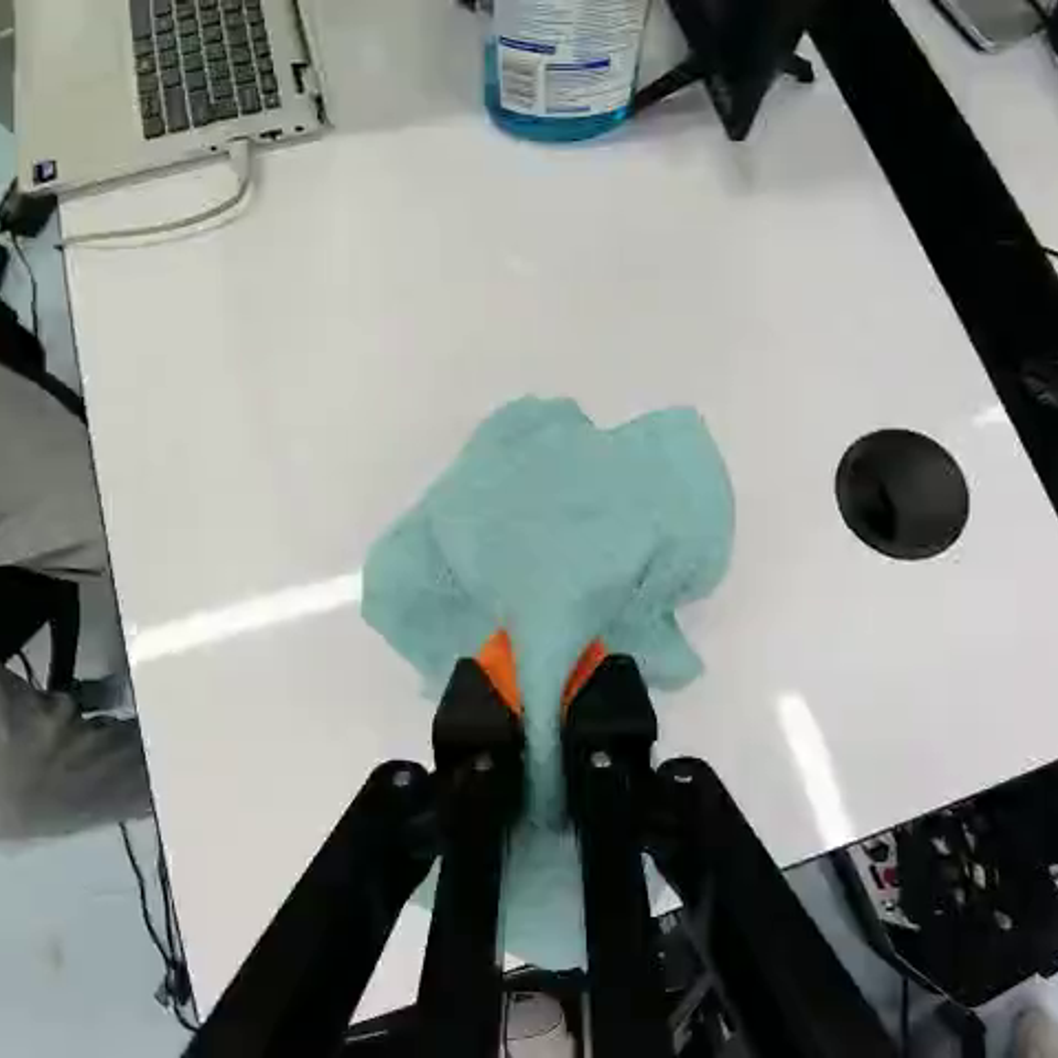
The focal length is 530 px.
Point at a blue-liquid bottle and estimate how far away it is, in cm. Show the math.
Position in the image: (560, 56)
Edges: (486, 71), (635, 71)
Size in the image = 635 - 486 = 149 px
Actual size ≈ 10.0 cm
Distance = focal length · actual size / size in the image = 530 · 10.0 / 149 = 35.6 cm
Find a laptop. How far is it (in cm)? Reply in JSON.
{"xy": [131, 87], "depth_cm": 37.6}
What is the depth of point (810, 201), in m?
0.381
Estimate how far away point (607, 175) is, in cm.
38.5
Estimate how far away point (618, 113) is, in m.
0.376
